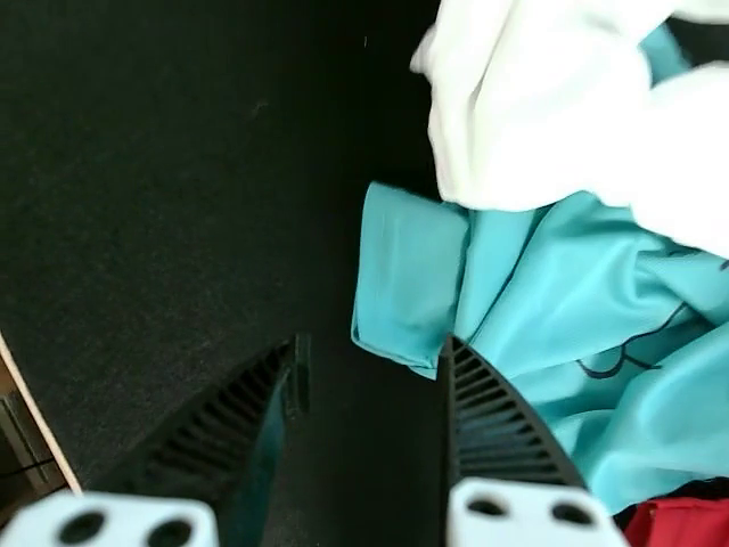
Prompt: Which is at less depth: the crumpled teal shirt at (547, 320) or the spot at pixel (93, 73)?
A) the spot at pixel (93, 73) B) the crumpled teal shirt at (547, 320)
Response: B

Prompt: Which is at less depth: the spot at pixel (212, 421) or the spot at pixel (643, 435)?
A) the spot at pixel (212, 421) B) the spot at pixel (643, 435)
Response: A

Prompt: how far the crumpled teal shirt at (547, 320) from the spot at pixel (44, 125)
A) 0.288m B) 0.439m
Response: A

